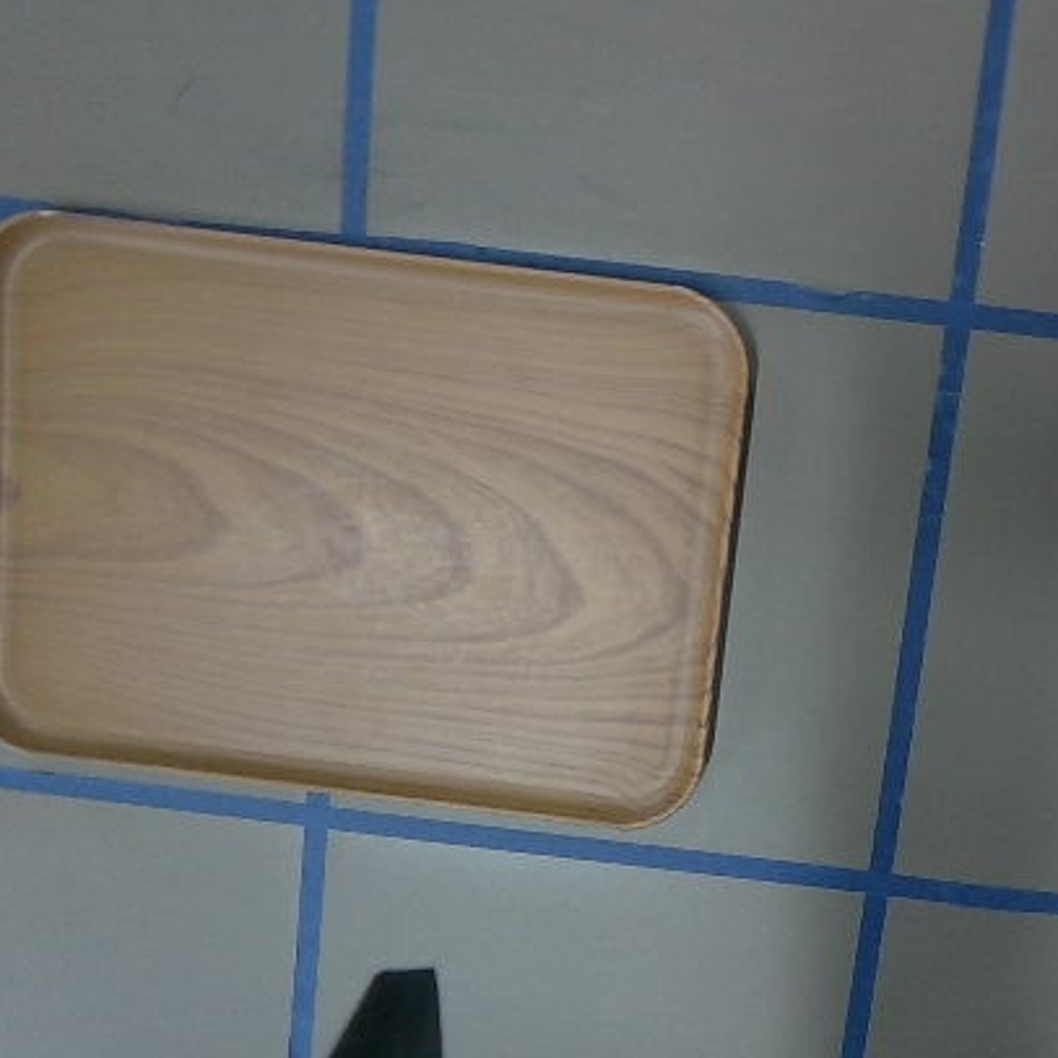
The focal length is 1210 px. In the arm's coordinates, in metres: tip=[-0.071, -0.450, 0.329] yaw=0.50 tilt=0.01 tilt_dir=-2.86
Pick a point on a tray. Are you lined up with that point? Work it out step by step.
Tray: pixel (339, 518)
Going straight down, the gripper lands at: (753, 610)
Offset right in the picture ≈ -0.171 m
Offset up in the picture ≈ 0.042 m
Picture right, in the arm's axes = (cos(yaw), sin(yaw)) = (cos(0.50), sin(0.50)) = (0.878, 0.479)
Picture up, in the arm's axes = (-sin(yaw), cos(yaw)) = (-0.479, 0.878)
Move = offset right × picture right + offset up × picture up = -0.171 × (0.878, 0.479) + 0.042 × (-0.479, 0.878) = (-0.170, -0.045) m
Target = tip + move = (-0.071, -0.450) + (-0.170, -0.045) = (-0.241, -0.495) m
Distance to move = √((-0.170)² + (-0.045)²) = 0.176 m
Lined up (within 0.02 m)? 0.176 ≥ 0.02, so no
